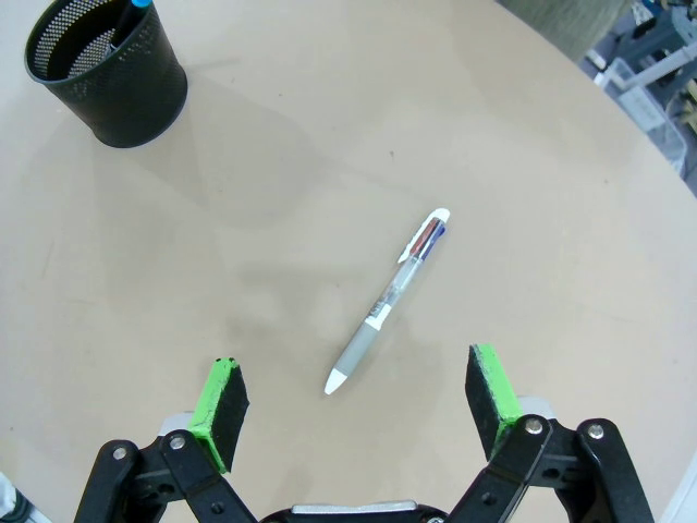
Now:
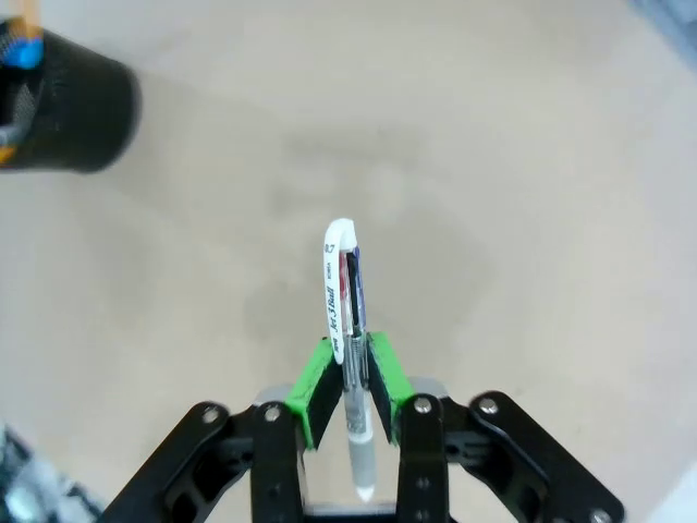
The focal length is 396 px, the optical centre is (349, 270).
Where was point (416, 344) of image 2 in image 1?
[414, 350]
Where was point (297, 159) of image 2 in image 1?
[321, 167]
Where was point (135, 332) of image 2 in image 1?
[129, 313]
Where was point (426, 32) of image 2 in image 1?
[434, 84]
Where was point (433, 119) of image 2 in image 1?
[436, 150]
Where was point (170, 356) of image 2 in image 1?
[162, 342]
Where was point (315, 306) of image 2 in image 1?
[321, 302]
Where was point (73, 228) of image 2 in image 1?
[90, 199]
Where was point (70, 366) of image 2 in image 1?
[45, 344]
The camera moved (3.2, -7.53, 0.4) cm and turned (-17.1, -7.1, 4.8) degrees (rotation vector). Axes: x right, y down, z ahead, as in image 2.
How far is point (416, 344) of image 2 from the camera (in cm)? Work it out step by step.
In image 1: (414, 350)
Lens distortion: small
Corrected for the turn = (414, 350) rotated by (17.1, 7.1, -4.8) degrees = (466, 223)
Parallax in y = 223 − 344 = -121 px
Pixels from centre = 223 − 270 = -47 px
Depth = (focal length × move down − pixels from centre × move ahead) ÷ parallax = (396 × (-7.53) − (-47) × 0.4) ÷ (-121) = (-2981.88 − (-18.8)) ÷ (-121) = -2963.08 ÷ (-121) = 24.5 cm
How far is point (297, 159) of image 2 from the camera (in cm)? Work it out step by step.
In image 1: (321, 167)
Lens distortion: small
Corrected for the turn = (321, 167) rotated by (17.1, 7.1, -4.8) degrees = (355, 27)
Parallax in y = 27 − 159 = -132 px
Pixels from centre = 27 − 270 = -243 px
Depth = (focal length × move down − pixels from centre × move ahead) ÷ parallax = (396 × (-7.53) − (-243) × 0.4) ÷ (-132) = (-2981.88 − (-97.2)) ÷ (-132) = -2884.68 ÷ (-132) = 21.9 cm
